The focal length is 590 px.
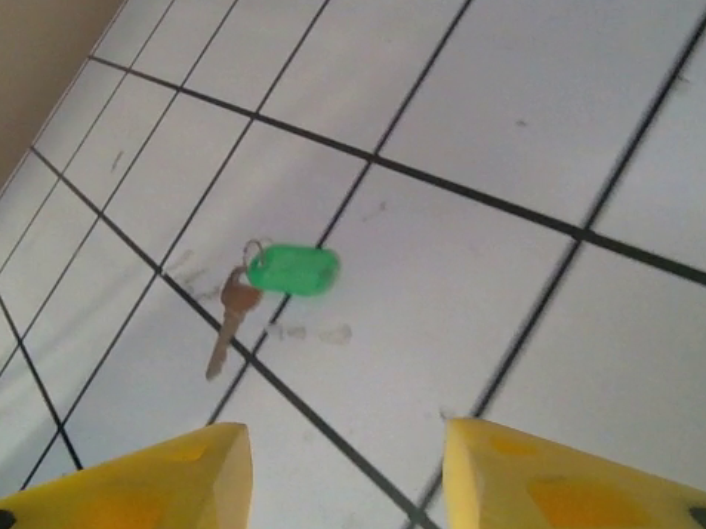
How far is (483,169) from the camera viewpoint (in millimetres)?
216

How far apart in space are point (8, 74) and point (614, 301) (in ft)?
1.880

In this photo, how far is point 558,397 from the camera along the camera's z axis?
170mm

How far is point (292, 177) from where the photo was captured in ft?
0.920

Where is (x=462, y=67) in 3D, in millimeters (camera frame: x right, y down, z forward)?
(46, -82, 241)

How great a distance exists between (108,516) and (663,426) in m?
0.136

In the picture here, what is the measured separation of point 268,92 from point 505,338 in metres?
0.206

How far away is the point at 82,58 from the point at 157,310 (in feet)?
1.250

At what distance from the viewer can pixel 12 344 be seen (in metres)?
0.390

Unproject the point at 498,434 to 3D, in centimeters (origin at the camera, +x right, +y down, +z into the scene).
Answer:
(2.0, 2.4, 8.4)

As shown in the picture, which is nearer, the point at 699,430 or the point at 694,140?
the point at 699,430

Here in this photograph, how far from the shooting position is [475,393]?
185 millimetres

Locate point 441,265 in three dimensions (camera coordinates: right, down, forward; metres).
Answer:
(0.032, 0.000, 0.211)

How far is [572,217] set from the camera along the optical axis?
0.618 feet

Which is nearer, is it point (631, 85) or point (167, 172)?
point (631, 85)

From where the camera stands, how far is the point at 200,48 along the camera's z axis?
39.5cm

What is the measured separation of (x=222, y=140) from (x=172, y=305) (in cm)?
10.0

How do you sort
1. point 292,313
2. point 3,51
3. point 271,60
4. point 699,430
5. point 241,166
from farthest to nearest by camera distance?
point 3,51 > point 271,60 > point 241,166 > point 292,313 > point 699,430

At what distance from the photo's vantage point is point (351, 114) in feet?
0.891

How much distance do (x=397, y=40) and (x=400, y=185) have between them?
0.082m

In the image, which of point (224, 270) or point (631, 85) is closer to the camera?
point (631, 85)

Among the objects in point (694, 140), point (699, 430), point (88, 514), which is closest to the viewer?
point (88, 514)

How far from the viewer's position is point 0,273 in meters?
0.452
